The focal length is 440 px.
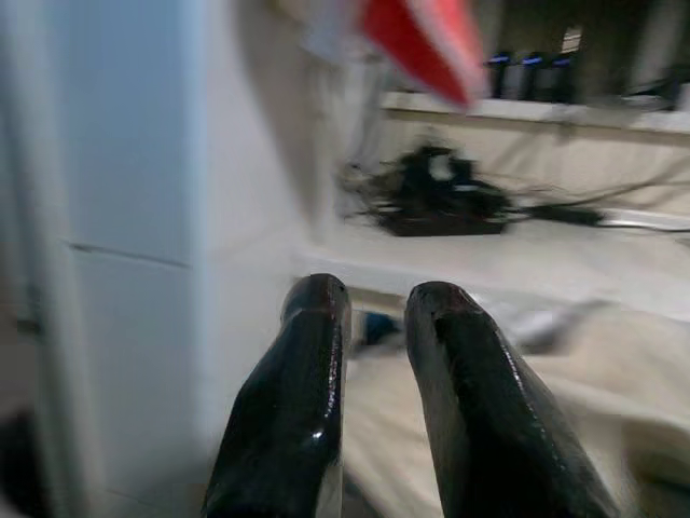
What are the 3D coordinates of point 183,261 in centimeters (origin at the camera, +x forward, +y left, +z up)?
(37.5, 13.7, -1.0)

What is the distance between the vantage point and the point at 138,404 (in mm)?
445

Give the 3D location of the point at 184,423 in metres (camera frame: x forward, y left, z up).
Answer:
(0.435, 0.158, -0.173)

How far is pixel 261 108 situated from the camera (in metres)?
0.426

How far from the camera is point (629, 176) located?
85.9cm

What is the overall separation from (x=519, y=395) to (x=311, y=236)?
0.587 metres

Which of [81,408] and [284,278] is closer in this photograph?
[81,408]

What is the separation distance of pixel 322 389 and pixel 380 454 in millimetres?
156

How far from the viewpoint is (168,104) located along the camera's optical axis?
33.5 centimetres

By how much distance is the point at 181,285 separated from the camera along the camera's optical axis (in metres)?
0.383

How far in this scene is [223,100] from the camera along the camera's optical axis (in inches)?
14.36

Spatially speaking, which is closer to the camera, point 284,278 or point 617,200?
point 284,278

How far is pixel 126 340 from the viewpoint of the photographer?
422mm

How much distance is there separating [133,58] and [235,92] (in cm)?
8.2

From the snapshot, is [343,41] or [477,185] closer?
[343,41]

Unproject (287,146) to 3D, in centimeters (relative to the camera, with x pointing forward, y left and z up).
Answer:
(50.1, 6.4, 12.0)

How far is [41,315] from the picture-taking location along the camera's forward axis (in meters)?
0.424

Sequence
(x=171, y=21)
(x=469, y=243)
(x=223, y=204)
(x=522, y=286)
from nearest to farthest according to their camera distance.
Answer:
(x=171, y=21) → (x=223, y=204) → (x=522, y=286) → (x=469, y=243)

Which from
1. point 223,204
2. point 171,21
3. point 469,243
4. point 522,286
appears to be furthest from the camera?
point 469,243

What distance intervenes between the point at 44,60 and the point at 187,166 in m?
0.141

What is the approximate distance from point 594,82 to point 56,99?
975 millimetres

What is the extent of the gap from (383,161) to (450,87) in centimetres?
48.7

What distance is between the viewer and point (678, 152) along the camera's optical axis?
827 mm
